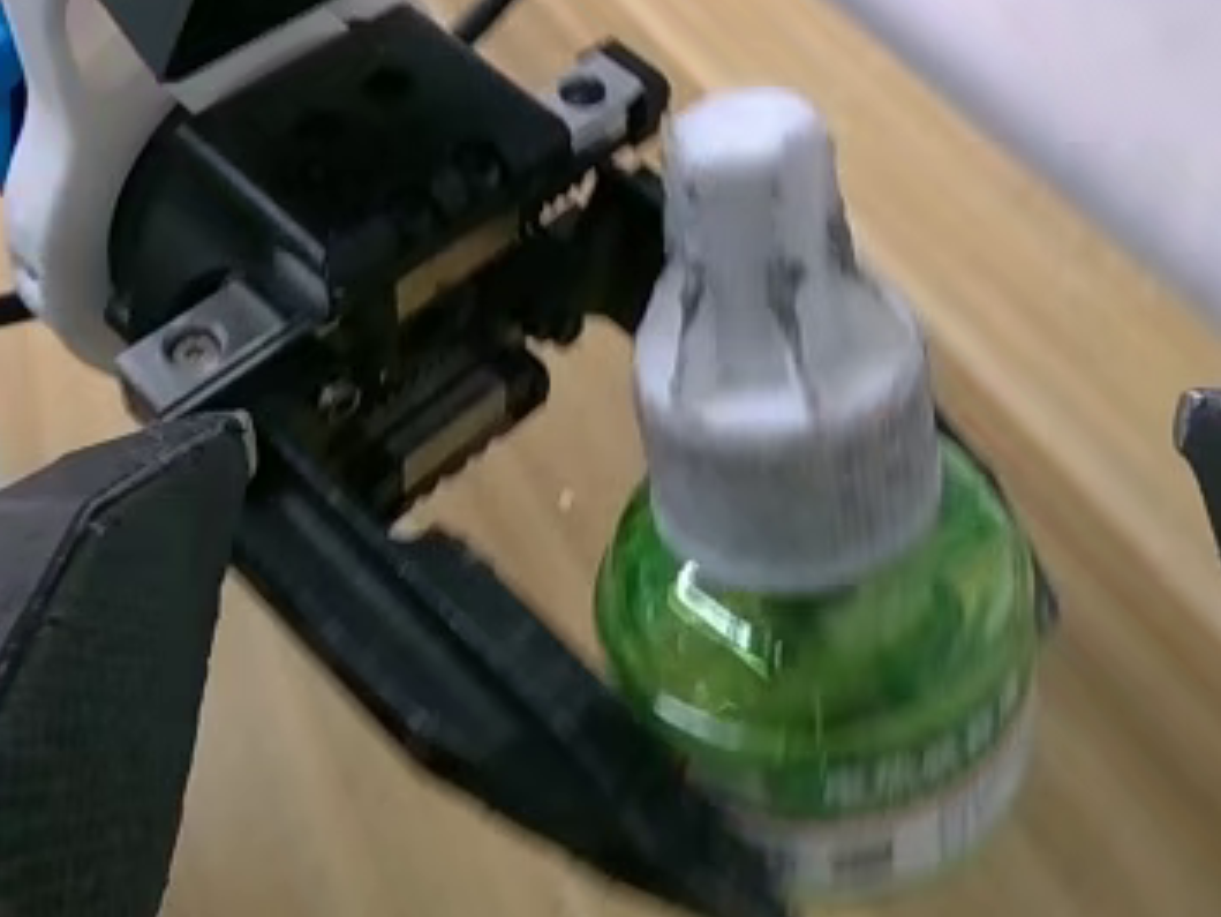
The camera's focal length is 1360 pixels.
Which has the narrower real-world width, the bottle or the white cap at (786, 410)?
the white cap
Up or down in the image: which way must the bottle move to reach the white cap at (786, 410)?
up
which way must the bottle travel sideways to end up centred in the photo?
left
